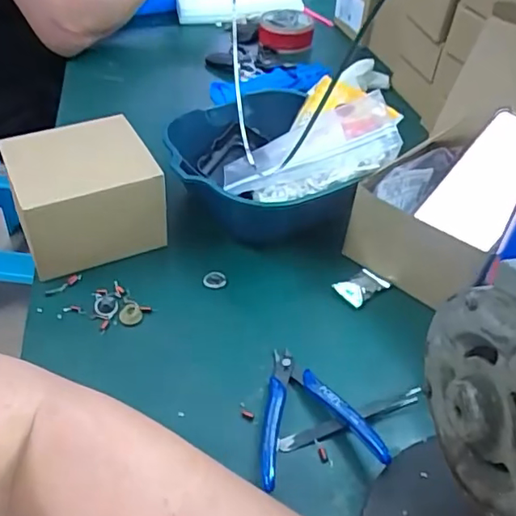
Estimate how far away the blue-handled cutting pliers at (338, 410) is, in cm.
42.1
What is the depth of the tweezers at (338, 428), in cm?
41.6
